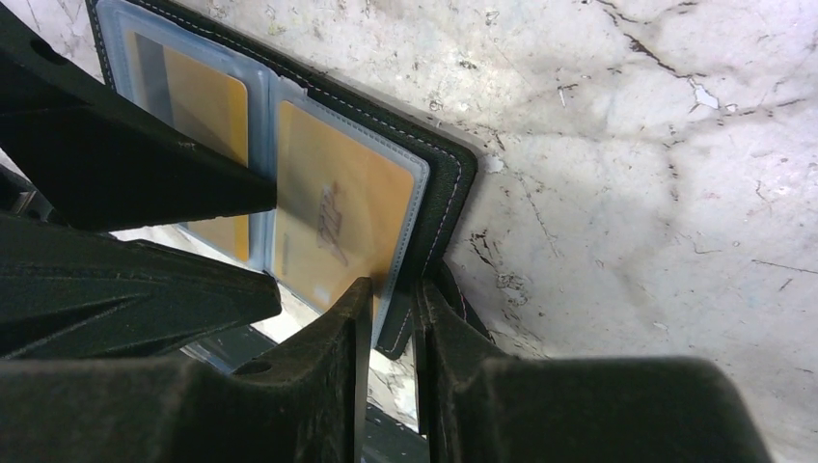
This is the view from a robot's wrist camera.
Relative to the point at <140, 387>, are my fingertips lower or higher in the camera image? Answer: Higher.
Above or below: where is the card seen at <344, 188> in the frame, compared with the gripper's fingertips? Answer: Above.
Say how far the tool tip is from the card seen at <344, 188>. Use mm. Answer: Roughly 39 mm.
